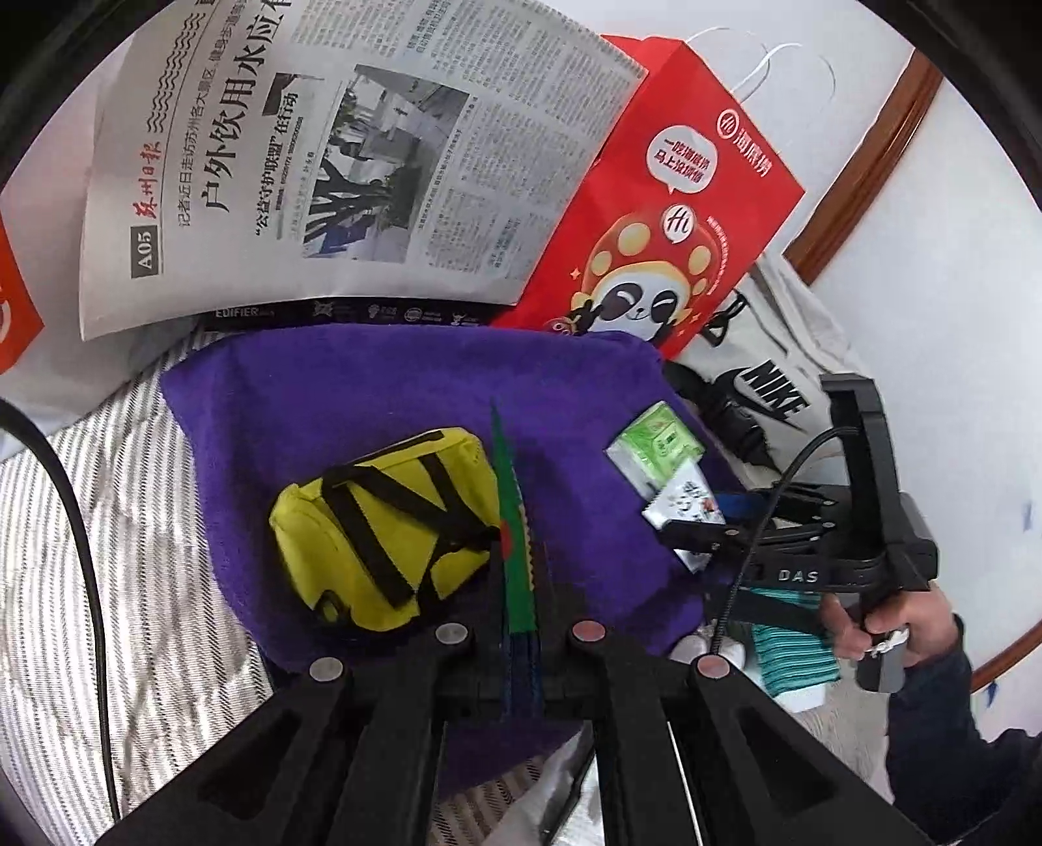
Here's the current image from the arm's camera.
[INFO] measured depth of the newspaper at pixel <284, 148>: 0.117m
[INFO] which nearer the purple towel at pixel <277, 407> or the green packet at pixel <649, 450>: the purple towel
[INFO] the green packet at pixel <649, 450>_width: 0.046m
